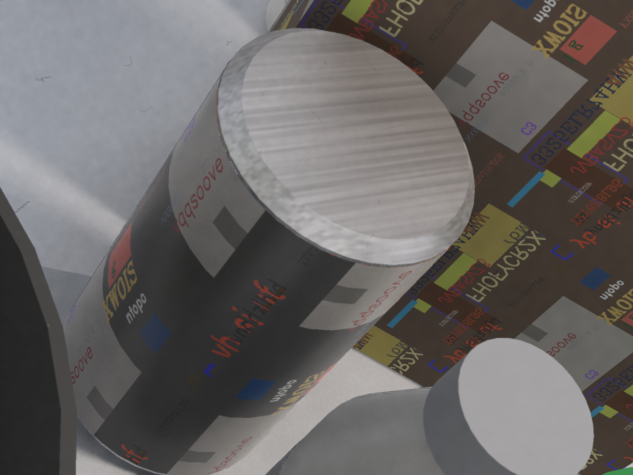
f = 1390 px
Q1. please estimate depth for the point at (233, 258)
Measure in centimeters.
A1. Close to 30.8 cm.

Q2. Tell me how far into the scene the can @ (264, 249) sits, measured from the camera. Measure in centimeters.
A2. Looks like 30.2 cm.

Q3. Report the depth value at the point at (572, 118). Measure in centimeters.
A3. It's 35.1 cm away.

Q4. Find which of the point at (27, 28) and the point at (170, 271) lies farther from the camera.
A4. The point at (27, 28) is farther.

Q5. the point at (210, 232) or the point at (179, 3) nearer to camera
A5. The point at (210, 232) is closer.

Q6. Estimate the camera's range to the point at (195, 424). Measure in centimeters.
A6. Around 35.7 cm.

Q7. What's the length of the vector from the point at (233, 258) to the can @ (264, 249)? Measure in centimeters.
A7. Roughly 1.0 cm in a straight line.

